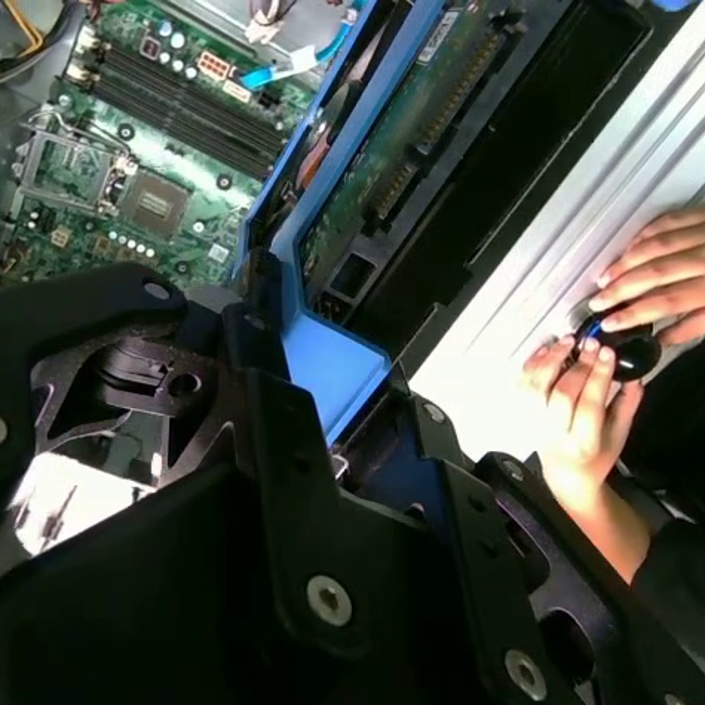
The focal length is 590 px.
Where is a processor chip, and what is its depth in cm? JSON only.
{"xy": [152, 204], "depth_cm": 42.6}
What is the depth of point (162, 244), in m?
0.443
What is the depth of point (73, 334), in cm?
8.9
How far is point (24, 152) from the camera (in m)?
0.380
